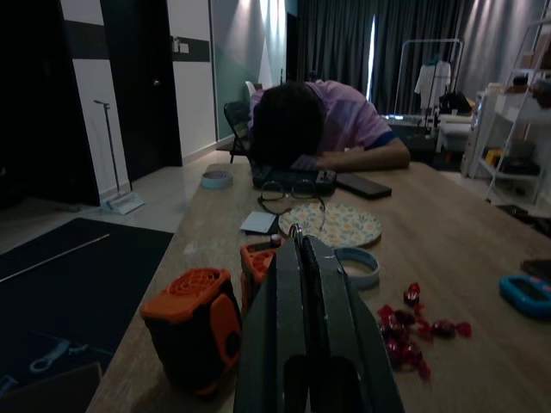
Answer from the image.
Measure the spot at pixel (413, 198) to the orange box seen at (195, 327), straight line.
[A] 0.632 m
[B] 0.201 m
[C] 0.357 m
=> A
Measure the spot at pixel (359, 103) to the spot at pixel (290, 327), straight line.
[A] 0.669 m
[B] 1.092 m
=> B
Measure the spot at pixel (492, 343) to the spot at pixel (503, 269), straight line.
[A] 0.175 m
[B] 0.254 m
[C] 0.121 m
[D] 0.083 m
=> A
